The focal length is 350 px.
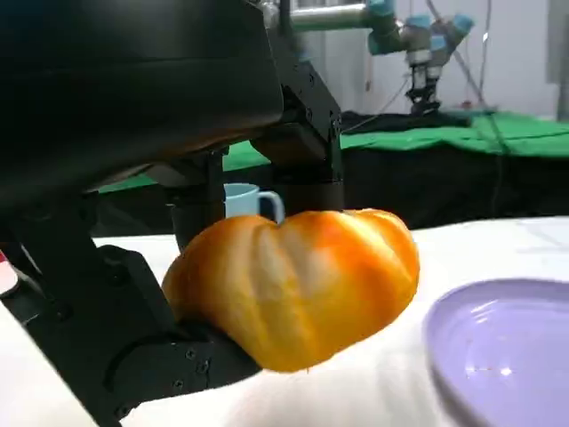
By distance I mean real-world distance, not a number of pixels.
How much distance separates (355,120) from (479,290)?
2.833 feet

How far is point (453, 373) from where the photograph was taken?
23.0 centimetres

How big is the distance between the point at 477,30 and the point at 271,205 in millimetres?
2022

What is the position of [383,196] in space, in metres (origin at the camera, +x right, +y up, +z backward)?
(0.204, 0.041, -0.759)

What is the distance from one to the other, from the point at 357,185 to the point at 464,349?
534mm

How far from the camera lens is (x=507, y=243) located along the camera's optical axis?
460 millimetres

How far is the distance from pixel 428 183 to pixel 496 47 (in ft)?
5.197

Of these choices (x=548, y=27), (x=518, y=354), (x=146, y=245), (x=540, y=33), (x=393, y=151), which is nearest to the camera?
(x=518, y=354)

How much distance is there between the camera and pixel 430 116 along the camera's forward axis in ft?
3.967

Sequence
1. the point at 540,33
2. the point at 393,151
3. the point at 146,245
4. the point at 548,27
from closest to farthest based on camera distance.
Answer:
the point at 146,245, the point at 393,151, the point at 548,27, the point at 540,33

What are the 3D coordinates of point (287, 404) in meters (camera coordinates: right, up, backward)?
(-0.001, -0.122, -0.224)

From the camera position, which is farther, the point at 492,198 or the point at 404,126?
the point at 404,126

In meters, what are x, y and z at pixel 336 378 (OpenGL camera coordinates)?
(0.033, -0.114, -0.243)

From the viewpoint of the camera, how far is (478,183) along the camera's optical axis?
2.459 ft

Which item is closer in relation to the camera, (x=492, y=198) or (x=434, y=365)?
(x=434, y=365)

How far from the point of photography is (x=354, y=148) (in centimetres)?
76.1

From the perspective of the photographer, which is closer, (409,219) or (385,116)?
(409,219)

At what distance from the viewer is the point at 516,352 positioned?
0.805ft

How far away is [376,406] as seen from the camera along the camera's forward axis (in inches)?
8.59

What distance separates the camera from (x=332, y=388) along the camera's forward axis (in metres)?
0.235

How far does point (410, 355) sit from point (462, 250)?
232mm

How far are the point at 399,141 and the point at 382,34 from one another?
517 millimetres

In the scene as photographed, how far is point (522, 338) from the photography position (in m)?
0.257
